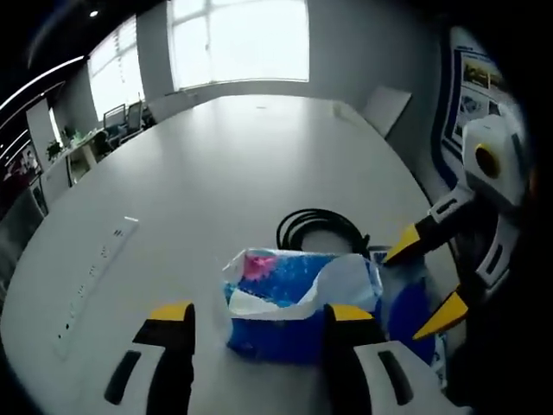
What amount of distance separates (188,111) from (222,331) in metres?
1.26

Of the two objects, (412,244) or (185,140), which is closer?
(412,244)

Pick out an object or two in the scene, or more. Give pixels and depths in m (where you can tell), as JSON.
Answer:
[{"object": "white power strip", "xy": [95, 281]}, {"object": "coiled black cable", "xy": [321, 226]}, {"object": "white table", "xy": [242, 156], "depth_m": 0.423}]

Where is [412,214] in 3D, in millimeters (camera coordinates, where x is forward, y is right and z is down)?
(275, 282, -8)

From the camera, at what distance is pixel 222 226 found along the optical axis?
263 mm

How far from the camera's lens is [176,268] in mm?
214

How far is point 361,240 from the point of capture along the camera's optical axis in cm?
21.8

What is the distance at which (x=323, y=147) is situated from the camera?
18.26 inches

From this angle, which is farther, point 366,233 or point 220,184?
point 220,184

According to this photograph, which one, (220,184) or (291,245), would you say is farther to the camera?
(220,184)

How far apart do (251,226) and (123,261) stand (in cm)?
21.5

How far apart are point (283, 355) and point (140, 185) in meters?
0.44

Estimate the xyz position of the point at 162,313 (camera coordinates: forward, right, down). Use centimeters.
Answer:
(8.0, -5.8, 5.2)

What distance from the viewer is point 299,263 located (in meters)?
0.17

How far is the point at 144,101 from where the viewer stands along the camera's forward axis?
2.03 metres

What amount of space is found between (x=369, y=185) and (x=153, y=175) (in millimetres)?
504

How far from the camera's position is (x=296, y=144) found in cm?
47.0

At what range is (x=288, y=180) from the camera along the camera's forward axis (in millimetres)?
344
